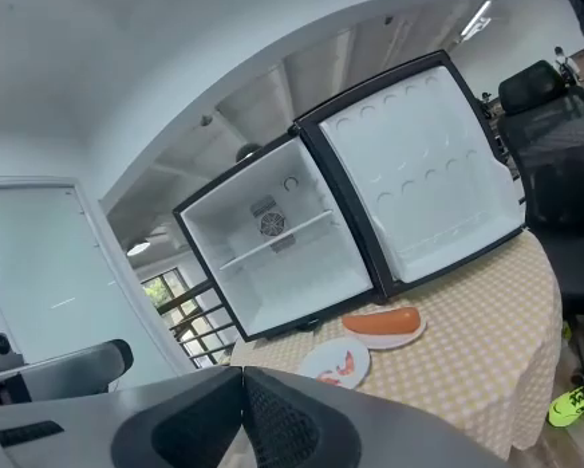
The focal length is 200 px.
<question>How far away does point (379, 181) sit from the point where this was shot in cm?</question>
<answer>about 44.0 cm</answer>
<question>Of point (283, 113) and point (78, 209), which one is farther from the camera?</question>
<answer>point (283, 113)</answer>
<question>Does point (310, 280) fall at a range of less than 110 cm from the camera?</question>
<answer>yep</answer>
<question>From where the camera is, is point (119, 180) the more distant one compared to point (263, 173)?</question>
<answer>yep</answer>
<question>what is distance of point (113, 103) to the camera
Answer in cm.</question>
<answer>about 136.3 cm</answer>
<question>In three-dimensional space, how far apart are point (119, 180) and point (113, 103) in cm?</question>
<answer>about 84.7 cm</answer>
